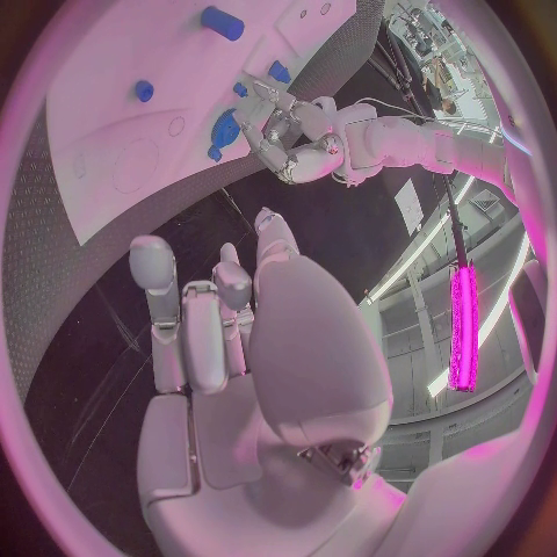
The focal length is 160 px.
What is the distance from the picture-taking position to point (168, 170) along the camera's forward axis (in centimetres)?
18.3

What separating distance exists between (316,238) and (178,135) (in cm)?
102.1

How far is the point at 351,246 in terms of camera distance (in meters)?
1.04

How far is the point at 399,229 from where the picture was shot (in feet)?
3.03

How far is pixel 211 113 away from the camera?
0.548 feet

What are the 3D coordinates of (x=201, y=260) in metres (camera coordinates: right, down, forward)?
(-0.386, -0.074, 0.786)

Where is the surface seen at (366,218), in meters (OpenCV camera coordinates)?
(0.653, -0.334, 0.966)

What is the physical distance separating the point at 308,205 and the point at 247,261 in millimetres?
516

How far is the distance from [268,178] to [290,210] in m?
0.25

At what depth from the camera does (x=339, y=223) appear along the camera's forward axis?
1016 millimetres

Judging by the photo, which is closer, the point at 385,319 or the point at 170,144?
the point at 170,144

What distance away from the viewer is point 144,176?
150 mm

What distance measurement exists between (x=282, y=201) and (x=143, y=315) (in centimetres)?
100.7

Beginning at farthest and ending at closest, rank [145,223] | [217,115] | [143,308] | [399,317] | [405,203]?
[399,317] > [405,203] > [143,308] > [145,223] > [217,115]

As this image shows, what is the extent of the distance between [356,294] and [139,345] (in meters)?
1.37

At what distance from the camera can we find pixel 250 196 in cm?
108.6

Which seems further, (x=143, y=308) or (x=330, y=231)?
(x=330, y=231)

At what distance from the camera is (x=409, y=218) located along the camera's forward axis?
897 millimetres

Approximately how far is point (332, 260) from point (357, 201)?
388 millimetres

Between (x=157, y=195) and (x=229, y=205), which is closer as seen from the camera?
(x=157, y=195)

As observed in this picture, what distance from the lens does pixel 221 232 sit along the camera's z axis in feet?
2.99

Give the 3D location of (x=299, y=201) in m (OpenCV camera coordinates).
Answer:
(0.184, -0.427, 1.036)

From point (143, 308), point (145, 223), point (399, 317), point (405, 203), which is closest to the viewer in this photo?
point (145, 223)
